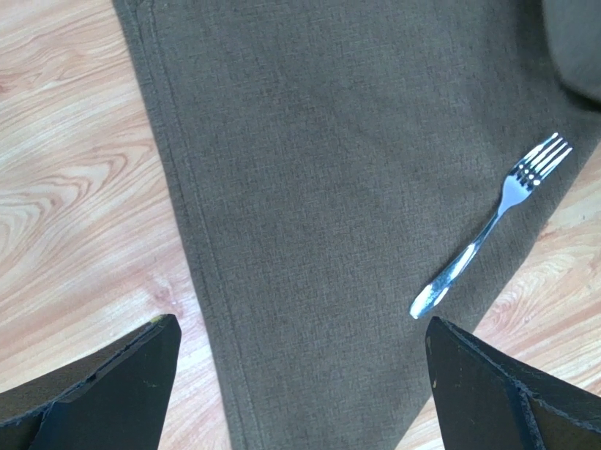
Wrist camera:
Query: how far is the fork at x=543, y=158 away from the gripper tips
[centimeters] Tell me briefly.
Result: Estimated at 29.2 centimeters.
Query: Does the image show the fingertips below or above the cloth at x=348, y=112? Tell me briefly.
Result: The fingertips appear below the cloth at x=348, y=112 in the image.
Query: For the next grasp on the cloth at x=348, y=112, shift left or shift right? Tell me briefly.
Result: Going by the photo, right.
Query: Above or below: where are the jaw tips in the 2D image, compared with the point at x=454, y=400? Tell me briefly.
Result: In the 2D image, the jaw tips are above the point at x=454, y=400.
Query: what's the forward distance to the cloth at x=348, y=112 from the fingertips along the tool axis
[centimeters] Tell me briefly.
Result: Estimated 21.6 centimeters.
